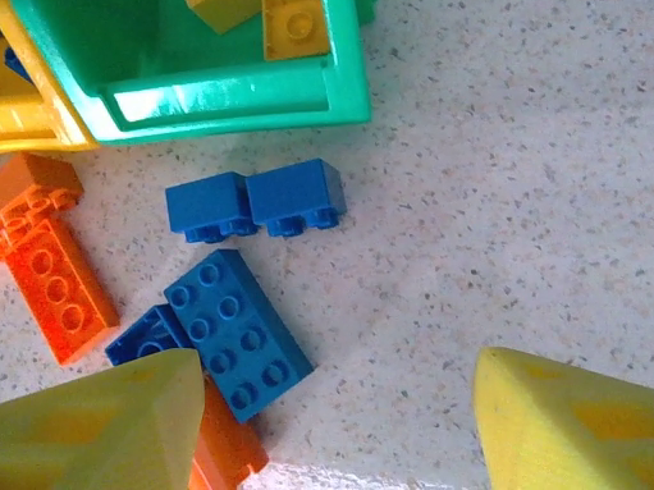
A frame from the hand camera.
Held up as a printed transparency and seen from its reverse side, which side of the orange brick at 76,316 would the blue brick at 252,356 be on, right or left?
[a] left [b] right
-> a
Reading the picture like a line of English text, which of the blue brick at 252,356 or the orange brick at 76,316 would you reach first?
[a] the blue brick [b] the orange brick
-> b
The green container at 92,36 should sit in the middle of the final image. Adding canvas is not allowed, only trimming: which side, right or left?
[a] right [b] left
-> a
